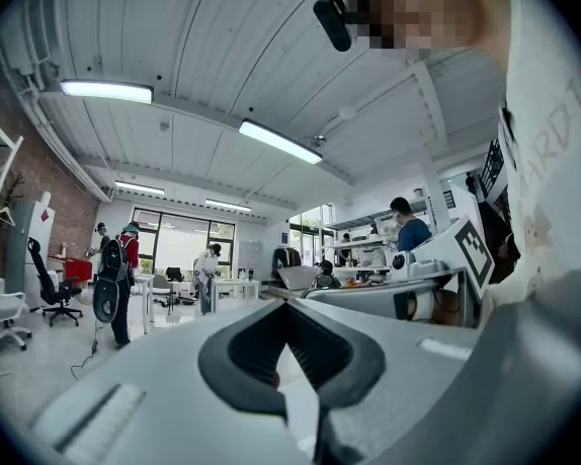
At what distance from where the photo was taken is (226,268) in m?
4.851

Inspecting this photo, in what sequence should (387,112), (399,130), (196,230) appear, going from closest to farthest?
(387,112) → (399,130) → (196,230)

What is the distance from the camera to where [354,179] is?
3.019 metres

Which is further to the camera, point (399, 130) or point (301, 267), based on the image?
point (301, 267)

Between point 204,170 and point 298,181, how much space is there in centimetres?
199.4

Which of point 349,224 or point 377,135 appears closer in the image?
point 377,135

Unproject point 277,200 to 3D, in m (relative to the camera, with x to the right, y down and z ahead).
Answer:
(-0.354, -0.913, 4.203)

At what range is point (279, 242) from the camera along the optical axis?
19.868ft

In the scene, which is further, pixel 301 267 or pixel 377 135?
pixel 301 267

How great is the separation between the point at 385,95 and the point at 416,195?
51.64 inches

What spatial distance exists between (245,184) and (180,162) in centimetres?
146.6

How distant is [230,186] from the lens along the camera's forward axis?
132.58 inches

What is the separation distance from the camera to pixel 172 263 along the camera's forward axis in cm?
394.8

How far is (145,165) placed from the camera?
2188 millimetres

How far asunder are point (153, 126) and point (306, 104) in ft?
7.067

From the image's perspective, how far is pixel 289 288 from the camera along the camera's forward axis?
4.516 metres

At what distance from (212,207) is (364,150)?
4578 mm

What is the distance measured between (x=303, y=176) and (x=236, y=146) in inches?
58.12

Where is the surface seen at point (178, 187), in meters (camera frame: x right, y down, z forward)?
(-2.855, -1.115, 3.234)

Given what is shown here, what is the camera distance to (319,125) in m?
1.749

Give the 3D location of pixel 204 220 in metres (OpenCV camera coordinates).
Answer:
(-2.891, -0.389, 4.703)

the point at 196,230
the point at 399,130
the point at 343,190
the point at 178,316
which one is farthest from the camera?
the point at 196,230

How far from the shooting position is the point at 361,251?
221.6 cm
